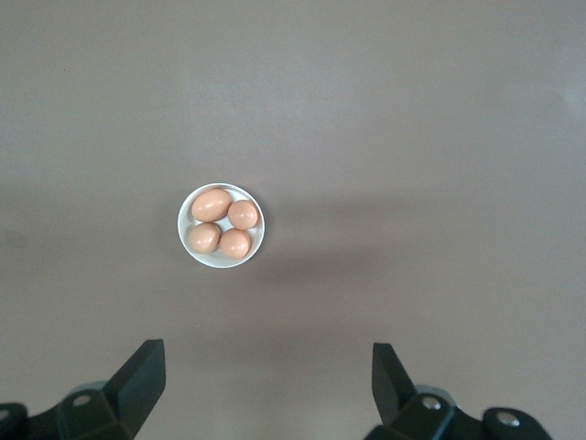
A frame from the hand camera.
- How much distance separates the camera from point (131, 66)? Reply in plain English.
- About 48.8 cm.
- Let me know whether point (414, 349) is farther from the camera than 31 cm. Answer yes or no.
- yes
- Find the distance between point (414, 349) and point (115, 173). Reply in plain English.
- Approximately 54.2 cm.
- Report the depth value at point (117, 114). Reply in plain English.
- 50.0 cm from the camera.
